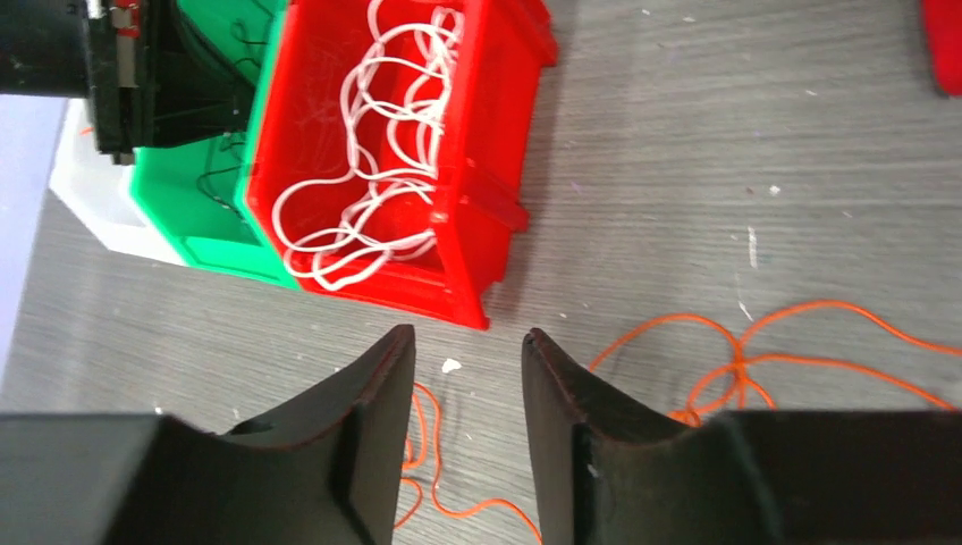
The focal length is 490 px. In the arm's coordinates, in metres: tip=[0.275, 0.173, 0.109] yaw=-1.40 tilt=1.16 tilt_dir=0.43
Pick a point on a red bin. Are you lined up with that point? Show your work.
Red bin: pixel (436, 284)
Spot straight below the gripper: (570, 354)
Gap right in the picture ≈ -0.047 m
Gap up in the picture ≈ 0.030 m
Picture right, in the arm's axes = (cos(yaw), sin(yaw)) = (cos(-1.40), sin(-1.40)) = (0.170, -0.985)
Picture up, in the arm's axes = (-sin(yaw), cos(yaw)) = (0.985, 0.170)
Move = gap right * picture right + gap up * picture up = -0.047 * (0.170, -0.985) + 0.030 * (0.985, 0.170) = (0.022, 0.051) m
Goal = tip + move = (0.275, 0.173) + (0.022, 0.051) = (0.297, 0.224) m
Distance to move = sqrt(0.022^2 + 0.051^2) = 0.056 m
Lined up (within 0.02 m)? 0.056 >= 0.02, so no
